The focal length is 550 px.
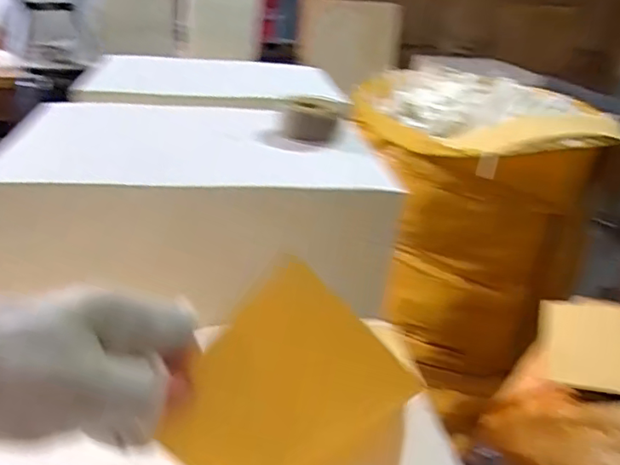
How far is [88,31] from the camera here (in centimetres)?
235.5

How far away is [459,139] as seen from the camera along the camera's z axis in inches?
71.45

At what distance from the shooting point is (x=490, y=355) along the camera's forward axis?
185.2 cm

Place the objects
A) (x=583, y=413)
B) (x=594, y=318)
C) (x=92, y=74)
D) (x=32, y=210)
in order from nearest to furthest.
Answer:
(x=32, y=210), (x=92, y=74), (x=583, y=413), (x=594, y=318)

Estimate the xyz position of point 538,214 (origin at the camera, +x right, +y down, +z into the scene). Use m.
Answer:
(0.628, -0.051, 1.570)

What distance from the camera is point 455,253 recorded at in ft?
5.797

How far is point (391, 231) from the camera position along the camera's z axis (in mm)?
536

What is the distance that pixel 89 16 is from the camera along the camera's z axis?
2.334 m

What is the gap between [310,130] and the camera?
62.0 cm

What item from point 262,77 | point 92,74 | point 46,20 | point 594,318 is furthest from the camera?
point 46,20

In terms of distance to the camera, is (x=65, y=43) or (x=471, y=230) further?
(x=65, y=43)

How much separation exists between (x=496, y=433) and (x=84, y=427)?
1294 millimetres

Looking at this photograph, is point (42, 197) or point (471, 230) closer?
point (42, 197)

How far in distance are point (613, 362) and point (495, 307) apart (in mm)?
440

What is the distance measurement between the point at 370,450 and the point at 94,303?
0.572 ft

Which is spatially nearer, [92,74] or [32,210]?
[32,210]

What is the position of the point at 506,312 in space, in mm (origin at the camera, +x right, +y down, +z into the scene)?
(607, 247, 1762)

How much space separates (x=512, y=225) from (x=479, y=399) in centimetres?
64.0

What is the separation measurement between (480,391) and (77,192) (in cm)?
171.9

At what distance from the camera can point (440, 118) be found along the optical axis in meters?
1.844

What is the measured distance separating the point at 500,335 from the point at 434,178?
1.860 ft

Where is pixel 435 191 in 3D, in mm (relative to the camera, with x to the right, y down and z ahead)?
(379, -125, 1705)

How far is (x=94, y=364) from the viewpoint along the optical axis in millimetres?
214
